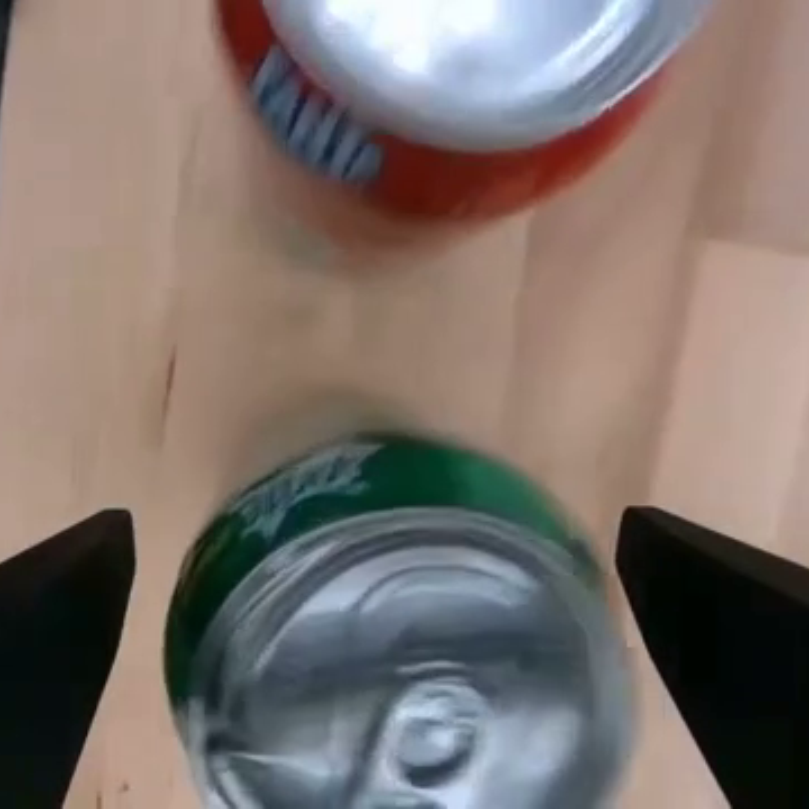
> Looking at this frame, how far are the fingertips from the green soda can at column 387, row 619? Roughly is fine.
The straight-line distance between the gripper tips and the green soda can at column 387, row 619 is 1 in.
